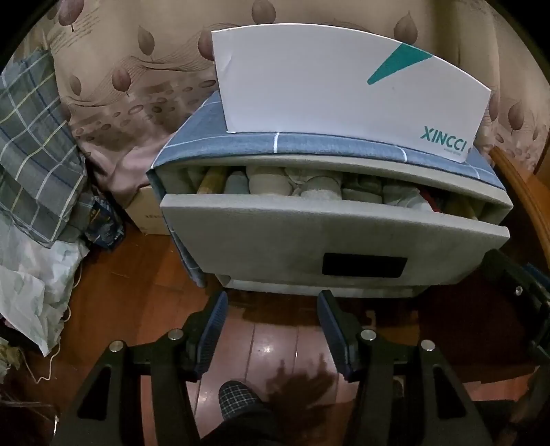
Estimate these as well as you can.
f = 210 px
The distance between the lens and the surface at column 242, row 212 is 19.1 cm.
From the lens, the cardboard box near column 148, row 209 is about 59.8 cm away.
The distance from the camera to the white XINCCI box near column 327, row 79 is 14.7 cm.
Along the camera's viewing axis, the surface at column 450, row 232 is 16.8 cm out.
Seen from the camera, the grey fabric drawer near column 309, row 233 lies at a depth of 20.4 cm.
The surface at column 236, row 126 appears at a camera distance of 20.0 cm.
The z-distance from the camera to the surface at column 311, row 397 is 42.4 cm.
